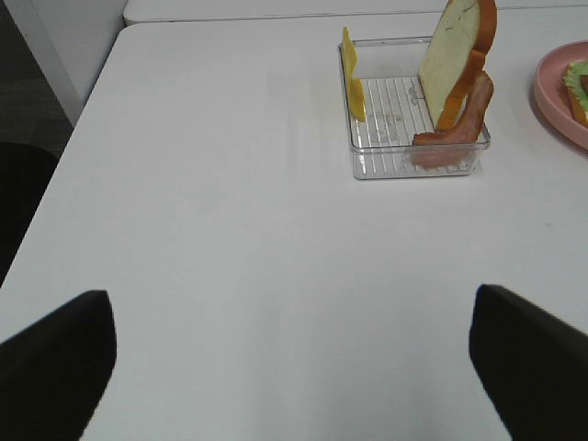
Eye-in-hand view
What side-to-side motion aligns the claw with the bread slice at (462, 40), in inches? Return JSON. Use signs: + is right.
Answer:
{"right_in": 7}
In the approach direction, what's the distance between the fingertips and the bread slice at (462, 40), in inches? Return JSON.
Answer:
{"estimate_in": 15}
